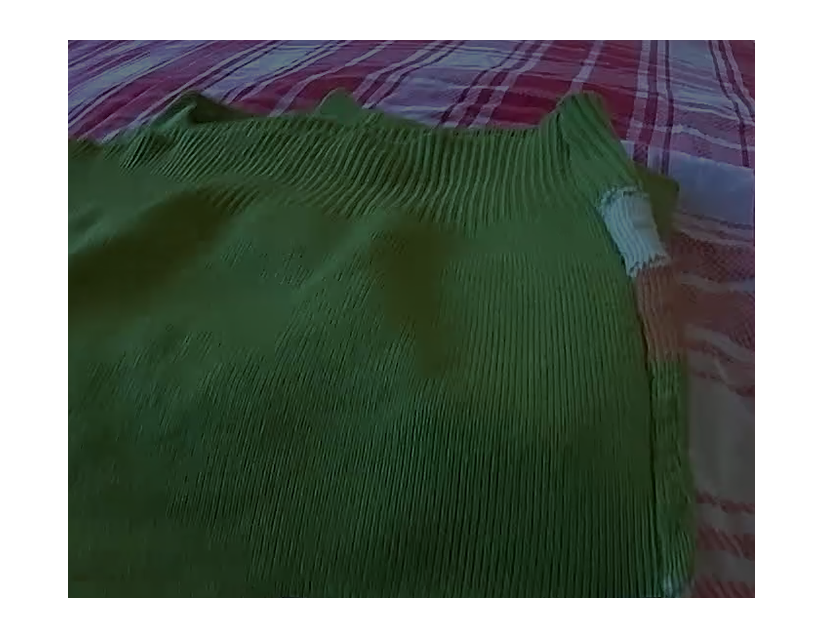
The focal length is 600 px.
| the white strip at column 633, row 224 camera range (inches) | 6.9 |
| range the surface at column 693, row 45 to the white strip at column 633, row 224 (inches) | 18.2 |
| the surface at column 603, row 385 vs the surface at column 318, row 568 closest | surface at column 318, row 568 |
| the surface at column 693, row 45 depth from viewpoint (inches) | 20.0 |
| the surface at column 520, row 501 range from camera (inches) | 4.5 |
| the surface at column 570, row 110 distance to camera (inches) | 9.7 |
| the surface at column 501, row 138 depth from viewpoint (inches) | 10.3 |
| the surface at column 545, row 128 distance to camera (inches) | 9.8 |
